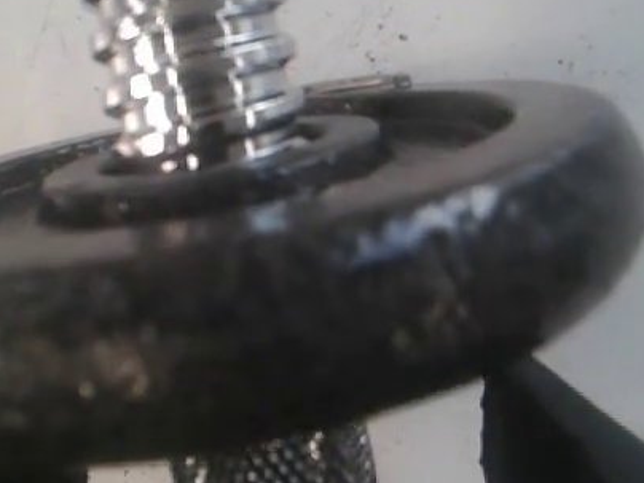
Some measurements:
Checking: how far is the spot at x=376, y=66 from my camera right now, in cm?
12.9 cm
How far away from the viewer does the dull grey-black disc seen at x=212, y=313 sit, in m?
0.048 m
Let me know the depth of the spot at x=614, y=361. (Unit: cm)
14.4 cm
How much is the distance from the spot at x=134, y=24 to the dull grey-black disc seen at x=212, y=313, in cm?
4.7 cm
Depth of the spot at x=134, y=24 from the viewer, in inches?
3.3 in
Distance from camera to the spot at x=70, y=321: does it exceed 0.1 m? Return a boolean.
false
